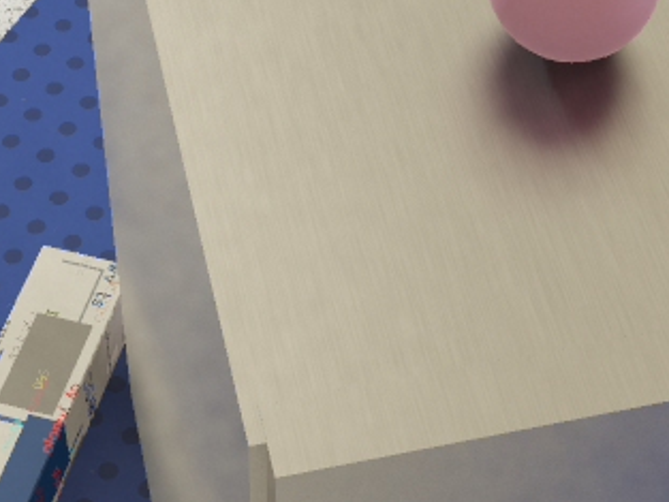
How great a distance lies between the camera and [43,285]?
36.58 inches

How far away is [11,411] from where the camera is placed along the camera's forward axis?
886 millimetres

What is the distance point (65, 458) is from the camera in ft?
2.949

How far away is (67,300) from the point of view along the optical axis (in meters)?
0.924

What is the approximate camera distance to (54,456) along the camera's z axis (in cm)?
88.0

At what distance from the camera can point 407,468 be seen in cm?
37.5

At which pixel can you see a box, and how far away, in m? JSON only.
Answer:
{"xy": [16, 436], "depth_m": 0.877}

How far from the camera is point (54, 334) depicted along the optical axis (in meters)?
0.912

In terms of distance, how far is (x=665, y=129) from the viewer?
42.2 cm
